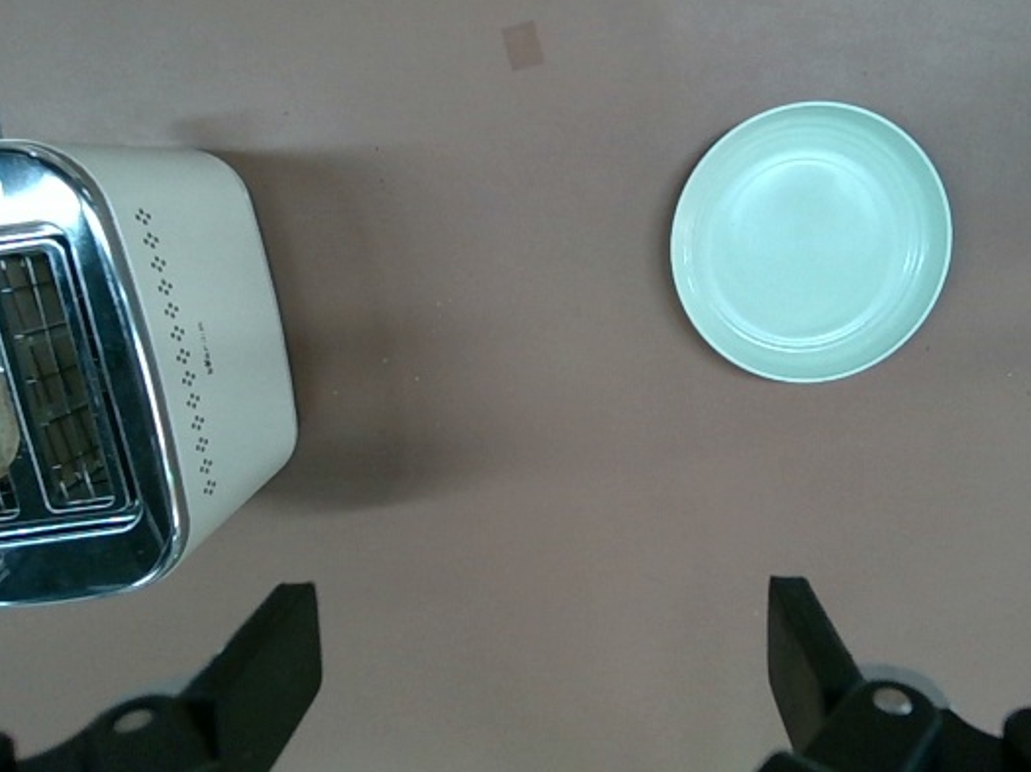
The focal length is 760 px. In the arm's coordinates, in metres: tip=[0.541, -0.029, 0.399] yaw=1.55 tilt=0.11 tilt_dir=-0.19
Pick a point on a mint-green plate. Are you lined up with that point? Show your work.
Mint-green plate: pixel (814, 214)
Where the gripper would land: (592, 288)
Error right in the picture: about 0.162 m
Error up in the picture: about 0.052 m
Picture right, in the arm's axes = (cos(yaw), sin(yaw)) = (cos(1.55), sin(1.55)) = (0.021, 1.000)
Picture up, in the arm's axes = (-sin(yaw), cos(yaw)) = (-1.000, 0.021)
Move = error right * picture right + error up * picture up = 0.162 * (0.021, 1.000) + 0.052 * (-1.000, 0.021) = (-0.049, 0.163) m
Goal = tip + move = (0.541, -0.029) + (-0.049, 0.163) = (0.492, 0.134) m
Length of the move = sqrt((-0.049)^2 + 0.163^2) = 0.170 m
Lined up (within 0.02 m)? 0.170 >= 0.02, so no
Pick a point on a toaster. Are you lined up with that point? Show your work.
Toaster: pixel (122, 300)
Where the gripper would land: (592, 288)
Error right in the picture: about -0.236 m
Error up in the picture: about 0.028 m
Picture right, in the arm's axes = (cos(yaw), sin(yaw)) = (cos(1.55), sin(1.55)) = (0.021, 1.000)
Picture up, in the arm's axes = (-sin(yaw), cos(yaw)) = (-1.000, 0.021)
Move = error right * picture right + error up * picture up = -0.236 * (0.021, 1.000) + 0.028 * (-1.000, 0.021) = (-0.033, -0.235) m
Goal = tip + move = (0.541, -0.029) + (-0.033, -0.235) = (0.508, -0.264) m
Length of the move = sqrt((-0.033)^2 + (-0.235)^2) = 0.237 m
Lined up (within 0.02 m)? 0.237 >= 0.02, so no
